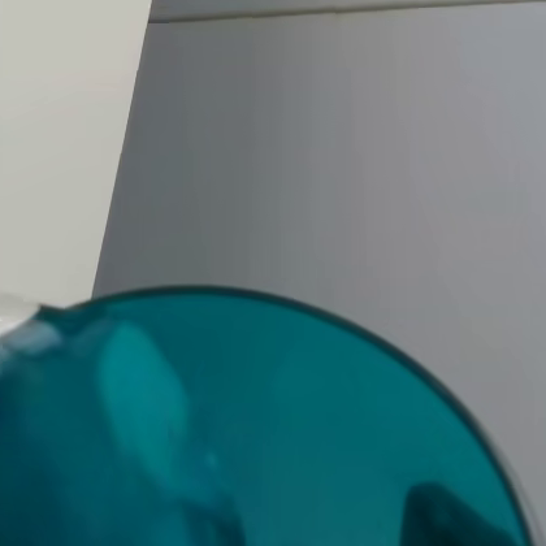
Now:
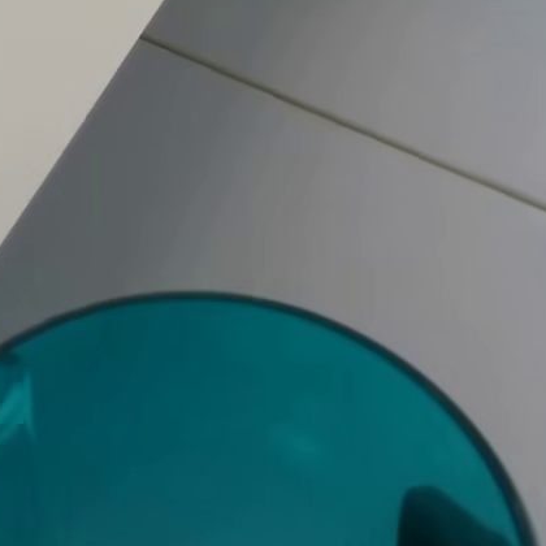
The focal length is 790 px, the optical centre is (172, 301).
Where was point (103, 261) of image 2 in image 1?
[210, 256]
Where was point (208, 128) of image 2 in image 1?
[259, 87]
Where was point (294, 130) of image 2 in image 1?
[344, 50]
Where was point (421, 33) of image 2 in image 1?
out of view
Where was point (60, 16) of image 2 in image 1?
[64, 45]
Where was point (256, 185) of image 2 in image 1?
[327, 120]
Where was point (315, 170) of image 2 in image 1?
[381, 80]
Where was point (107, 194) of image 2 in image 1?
[189, 192]
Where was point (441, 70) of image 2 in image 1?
out of view
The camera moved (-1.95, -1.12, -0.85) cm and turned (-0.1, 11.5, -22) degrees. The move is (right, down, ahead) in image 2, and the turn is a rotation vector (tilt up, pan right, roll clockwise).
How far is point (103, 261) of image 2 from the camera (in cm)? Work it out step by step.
Same point in image 1: (210, 256)
Lens distortion: small
Without the rotation = (210, 256) rotated by (0.1, -11.5, 22) degrees = (69, 242)
Parallax in x = 69 - 103 = -34 px
Pixels from centre = 69 - 172 = -103 px
Depth = (focal length × move right - pixels from centre × move ahead) / parallax = (790 × (-1.95) - (-103) × (-0.85)) / (-34) = (-1540.5 - 87.55) / (-34) = -1628.05 / (-34) = 47.9 cm
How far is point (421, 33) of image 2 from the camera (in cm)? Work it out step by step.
Same point in image 1: out of view, so can't triangulate
Depth by eye ≈ 48.6 cm
